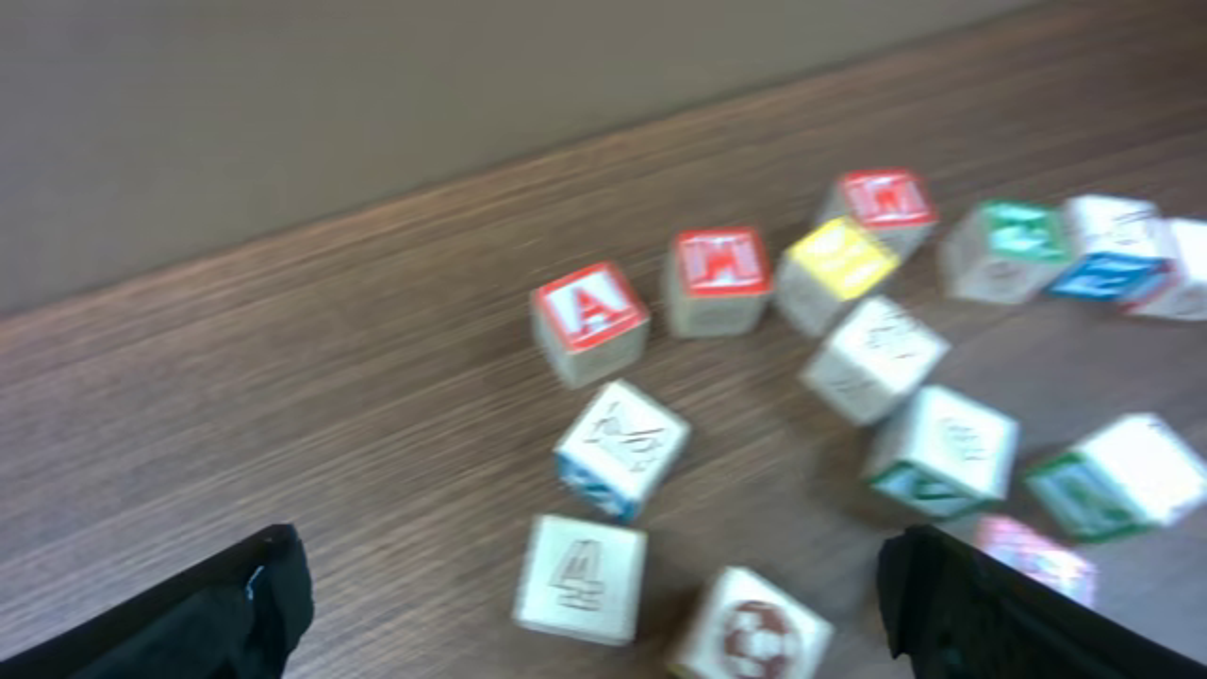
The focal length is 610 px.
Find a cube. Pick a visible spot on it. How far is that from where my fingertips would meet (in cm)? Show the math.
Where the fingertips would meet: at (599, 557), depth ≈ 9.5 cm
Cube: at (585, 564), depth ≈ 17.3 cm
Ahead = object depth - fingertip depth = 17.3 - 9.5 = 7.8 cm
Right of the fingertips ≈ -0.5 cm
Down from the fingertips ≈ 3.0 cm
Distance = √(ahead² + right² + down²) = √(7.8² + (-0.5)² + 3.0²) = 8.4 cm
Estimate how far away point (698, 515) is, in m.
0.211
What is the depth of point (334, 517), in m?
0.205
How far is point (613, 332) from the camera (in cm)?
21.1
